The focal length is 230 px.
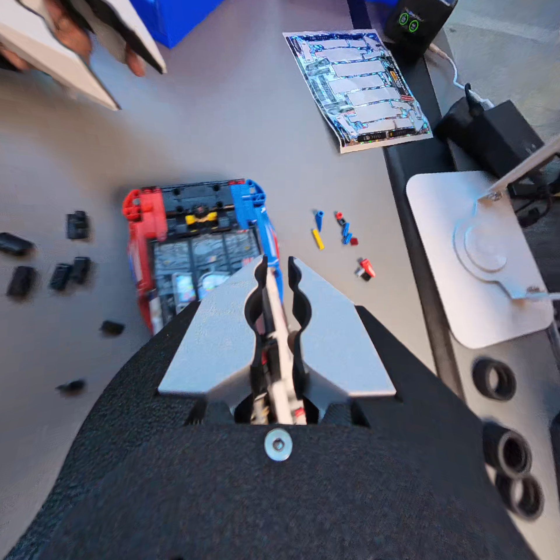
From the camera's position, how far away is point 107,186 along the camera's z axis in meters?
0.23

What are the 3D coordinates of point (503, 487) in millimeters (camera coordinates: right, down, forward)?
(224, 209, 236)

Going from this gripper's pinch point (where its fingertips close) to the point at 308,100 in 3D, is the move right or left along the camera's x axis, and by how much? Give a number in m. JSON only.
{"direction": "right", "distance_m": 0.037}

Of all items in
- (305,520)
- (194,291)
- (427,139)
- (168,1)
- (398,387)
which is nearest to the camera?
(305,520)

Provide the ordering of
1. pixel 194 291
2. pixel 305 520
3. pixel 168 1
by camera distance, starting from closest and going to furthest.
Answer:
1. pixel 305 520
2. pixel 194 291
3. pixel 168 1

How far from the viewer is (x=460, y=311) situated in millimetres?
278

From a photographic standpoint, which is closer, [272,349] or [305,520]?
[305,520]

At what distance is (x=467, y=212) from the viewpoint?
31.5 cm

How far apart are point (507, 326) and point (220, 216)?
0.36 meters

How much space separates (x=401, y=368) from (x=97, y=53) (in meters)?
0.41

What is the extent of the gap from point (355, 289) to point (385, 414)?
0.690 feet

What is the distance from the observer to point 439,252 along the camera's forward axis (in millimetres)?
291

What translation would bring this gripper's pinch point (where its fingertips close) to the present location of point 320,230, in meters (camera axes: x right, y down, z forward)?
(0.046, -0.042, 0.113)

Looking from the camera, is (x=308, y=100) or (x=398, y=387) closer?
(x=398, y=387)

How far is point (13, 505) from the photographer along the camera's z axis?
0.17 m

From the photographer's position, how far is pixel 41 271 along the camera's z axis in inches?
7.95

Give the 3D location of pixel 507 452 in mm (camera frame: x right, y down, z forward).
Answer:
(236, 179, 243)

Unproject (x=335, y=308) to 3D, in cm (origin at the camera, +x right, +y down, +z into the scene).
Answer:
(2.2, 1.1, 9.3)

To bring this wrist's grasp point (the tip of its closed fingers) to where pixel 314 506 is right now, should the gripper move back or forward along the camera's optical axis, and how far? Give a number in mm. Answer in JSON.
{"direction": "back", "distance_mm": 111}

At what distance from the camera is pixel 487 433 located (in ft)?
0.79

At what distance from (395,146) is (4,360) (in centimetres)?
46.7

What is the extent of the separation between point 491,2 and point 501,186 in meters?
2.87

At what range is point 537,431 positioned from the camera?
0.27 meters

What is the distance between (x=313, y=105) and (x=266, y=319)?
0.30 m

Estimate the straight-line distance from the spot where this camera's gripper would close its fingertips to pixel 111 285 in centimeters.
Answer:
16.3

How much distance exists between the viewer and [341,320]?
8.7 centimetres

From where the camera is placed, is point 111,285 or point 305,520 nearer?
point 305,520
